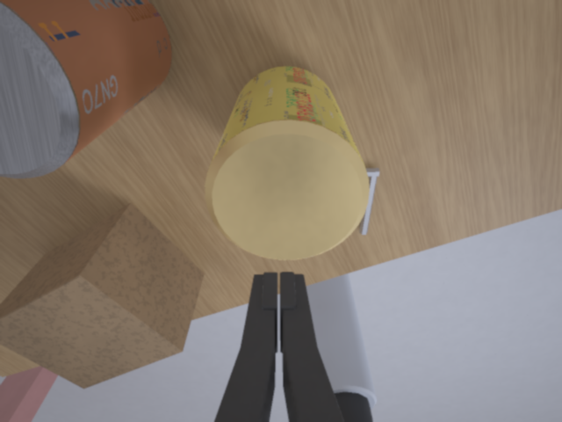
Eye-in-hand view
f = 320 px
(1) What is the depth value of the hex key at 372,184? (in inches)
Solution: 10.1in.
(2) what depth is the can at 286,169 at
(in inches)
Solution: 5.2in.
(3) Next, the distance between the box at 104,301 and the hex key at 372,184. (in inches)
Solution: 8.4in.
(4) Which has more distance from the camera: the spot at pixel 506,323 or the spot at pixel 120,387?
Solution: The spot at pixel 120,387.
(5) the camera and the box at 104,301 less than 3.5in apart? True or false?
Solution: False.
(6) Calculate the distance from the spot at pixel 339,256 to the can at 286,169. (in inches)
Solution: 7.6in.
